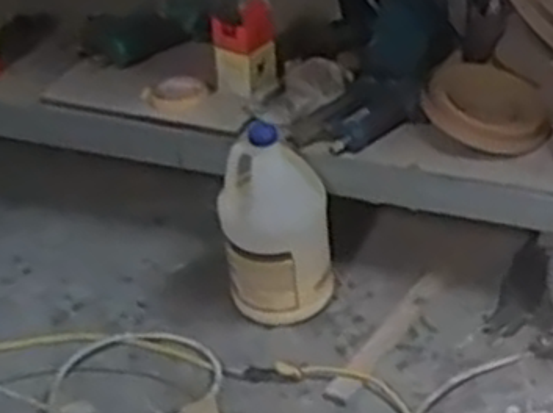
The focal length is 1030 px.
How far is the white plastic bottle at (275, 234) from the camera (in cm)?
147.3
